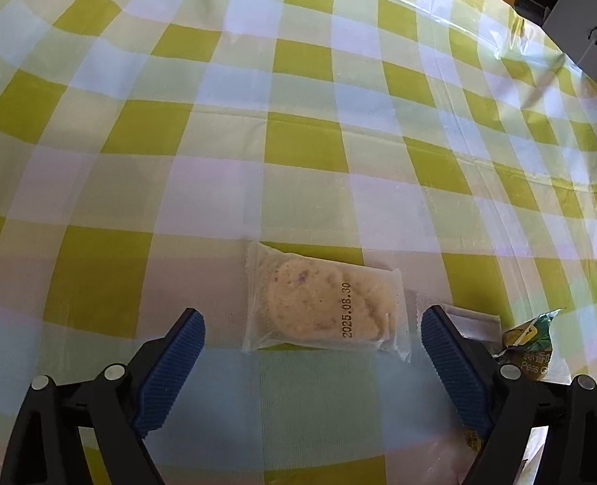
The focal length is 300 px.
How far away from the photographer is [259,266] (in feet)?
0.437

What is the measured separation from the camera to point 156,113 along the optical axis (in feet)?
0.598

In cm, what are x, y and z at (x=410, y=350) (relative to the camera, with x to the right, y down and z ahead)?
(5.7, 5.7, 14.0)

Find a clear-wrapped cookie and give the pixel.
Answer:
(325, 304)

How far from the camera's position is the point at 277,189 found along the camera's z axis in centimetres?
17.4

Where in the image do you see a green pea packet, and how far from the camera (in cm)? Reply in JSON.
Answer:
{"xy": [530, 343], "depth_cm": 12.3}

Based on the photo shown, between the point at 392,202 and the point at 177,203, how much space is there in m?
0.135

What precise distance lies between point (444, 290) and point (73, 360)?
205 millimetres

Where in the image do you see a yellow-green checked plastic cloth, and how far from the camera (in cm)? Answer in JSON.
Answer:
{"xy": [303, 114], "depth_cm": 21.4}

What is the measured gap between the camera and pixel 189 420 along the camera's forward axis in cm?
10.5

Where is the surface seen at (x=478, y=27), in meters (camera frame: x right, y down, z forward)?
(0.265, -0.320, 0.293)

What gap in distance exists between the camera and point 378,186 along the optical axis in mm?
194

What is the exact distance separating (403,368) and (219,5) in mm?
348

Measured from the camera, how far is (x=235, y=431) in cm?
10.7

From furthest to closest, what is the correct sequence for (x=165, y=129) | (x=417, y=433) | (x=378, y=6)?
(x=378, y=6), (x=165, y=129), (x=417, y=433)

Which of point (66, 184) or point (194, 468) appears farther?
point (66, 184)

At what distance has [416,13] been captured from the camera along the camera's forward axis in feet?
0.920

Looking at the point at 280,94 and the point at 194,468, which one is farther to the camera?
the point at 280,94

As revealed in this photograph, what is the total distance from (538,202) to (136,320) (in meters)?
0.365

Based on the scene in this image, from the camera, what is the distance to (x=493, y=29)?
0.294 m
